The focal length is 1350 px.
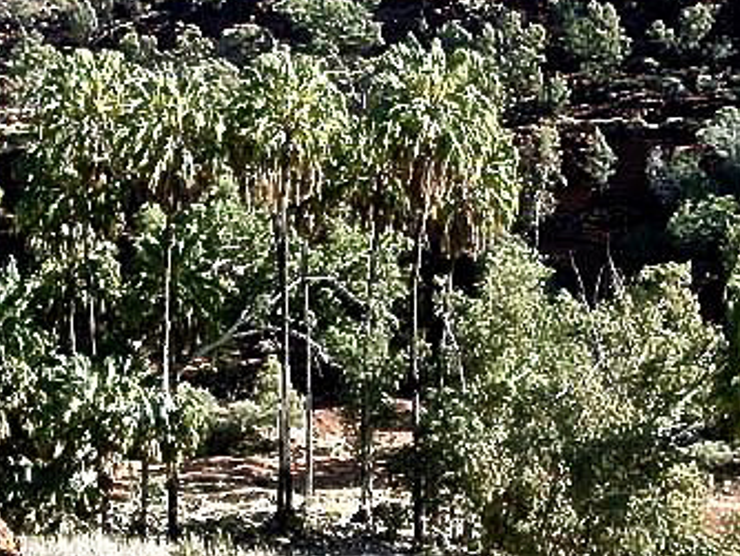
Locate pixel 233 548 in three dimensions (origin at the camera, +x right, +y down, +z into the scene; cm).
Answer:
(-256, 508, 2536)

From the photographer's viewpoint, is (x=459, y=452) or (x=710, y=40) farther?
(x=710, y=40)

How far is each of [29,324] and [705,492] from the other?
16330 millimetres

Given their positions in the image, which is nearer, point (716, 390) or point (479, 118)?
point (716, 390)

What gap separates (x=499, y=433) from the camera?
15.8m

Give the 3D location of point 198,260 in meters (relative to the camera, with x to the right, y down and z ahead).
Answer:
(-4.43, -0.45, 34.96)

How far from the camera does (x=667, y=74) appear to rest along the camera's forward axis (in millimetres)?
70376

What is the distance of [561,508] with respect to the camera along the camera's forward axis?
1551 centimetres

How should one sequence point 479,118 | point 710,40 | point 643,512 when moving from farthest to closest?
point 710,40 → point 479,118 → point 643,512

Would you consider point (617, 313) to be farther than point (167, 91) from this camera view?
No

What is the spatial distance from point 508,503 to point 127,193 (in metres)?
17.6

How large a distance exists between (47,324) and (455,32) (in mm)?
47726

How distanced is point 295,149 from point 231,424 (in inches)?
642

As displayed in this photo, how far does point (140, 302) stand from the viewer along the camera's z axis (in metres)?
33.2

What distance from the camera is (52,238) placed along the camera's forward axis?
33655 millimetres

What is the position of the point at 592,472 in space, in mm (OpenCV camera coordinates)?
(2592, 2270, 15667)

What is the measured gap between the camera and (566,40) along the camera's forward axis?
75.3m

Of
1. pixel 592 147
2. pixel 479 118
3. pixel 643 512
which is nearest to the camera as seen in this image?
pixel 643 512

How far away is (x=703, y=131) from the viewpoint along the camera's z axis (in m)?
59.0

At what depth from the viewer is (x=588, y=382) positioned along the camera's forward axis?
16.1 metres

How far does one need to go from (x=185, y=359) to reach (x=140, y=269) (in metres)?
4.14

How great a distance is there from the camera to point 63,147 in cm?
3065

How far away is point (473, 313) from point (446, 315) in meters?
4.93
